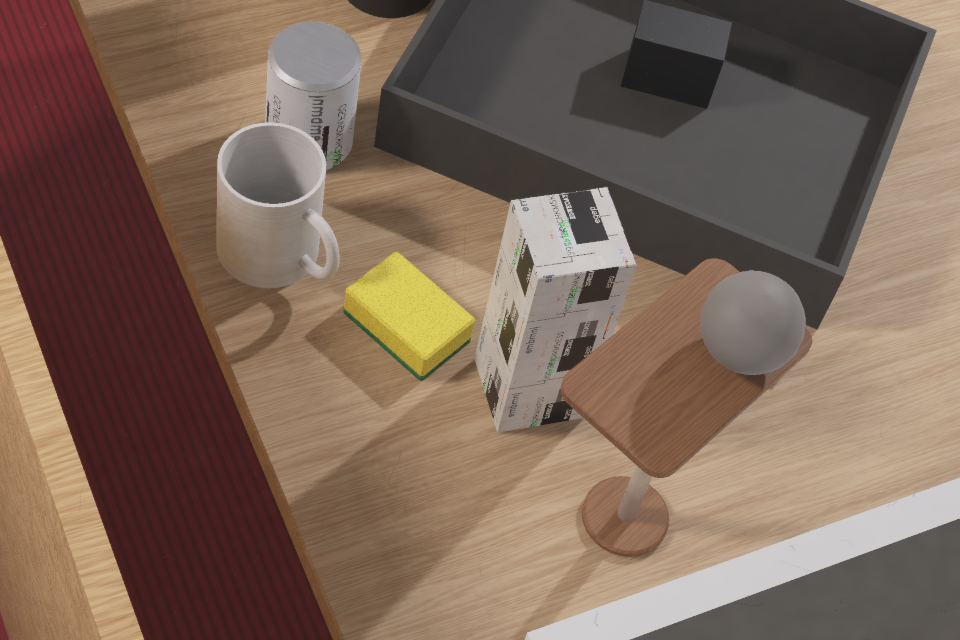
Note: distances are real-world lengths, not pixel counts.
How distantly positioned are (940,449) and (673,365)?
35.7 centimetres

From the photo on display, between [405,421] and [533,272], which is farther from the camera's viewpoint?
[405,421]

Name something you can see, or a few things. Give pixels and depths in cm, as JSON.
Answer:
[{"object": "box", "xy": [550, 302], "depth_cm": 123.9}, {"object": "ball", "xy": [752, 322], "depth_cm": 111.9}]

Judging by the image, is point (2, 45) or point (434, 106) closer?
point (434, 106)

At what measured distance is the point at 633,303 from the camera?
1464mm

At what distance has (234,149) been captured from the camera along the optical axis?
4.542 feet

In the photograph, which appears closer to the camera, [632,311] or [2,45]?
[632,311]

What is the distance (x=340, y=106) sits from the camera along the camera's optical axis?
1434mm

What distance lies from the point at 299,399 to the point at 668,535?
29.8 centimetres

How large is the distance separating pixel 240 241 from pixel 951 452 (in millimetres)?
582

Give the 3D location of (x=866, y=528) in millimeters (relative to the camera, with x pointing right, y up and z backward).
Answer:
(191, -103, -888)

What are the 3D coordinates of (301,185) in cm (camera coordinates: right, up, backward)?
(-14.2, 10.7, -143.1)

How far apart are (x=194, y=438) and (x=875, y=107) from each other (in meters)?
1.027

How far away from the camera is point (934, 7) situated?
5.586ft

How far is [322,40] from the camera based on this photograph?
1433 millimetres

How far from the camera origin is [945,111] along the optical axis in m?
1.629

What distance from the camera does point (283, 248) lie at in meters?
1.386

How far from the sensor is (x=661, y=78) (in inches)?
61.87
